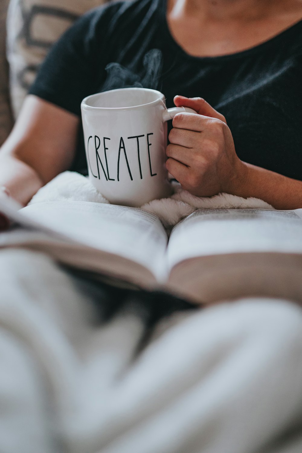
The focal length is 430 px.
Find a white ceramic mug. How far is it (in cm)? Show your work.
Location: (128, 144)
Opposite edges: (123, 88), (133, 205)
Size in pixels = sqrt((133 - 123)**2 + (205 - 88)**2) = 117 px
Actual size ~ 12.0 cm
Depth = focal length * actual size / size in pixels = 430 * 12.0 / 117 = 44.1 cm
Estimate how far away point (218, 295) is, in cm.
33.4
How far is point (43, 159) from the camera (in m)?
0.620
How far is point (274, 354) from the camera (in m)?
0.284
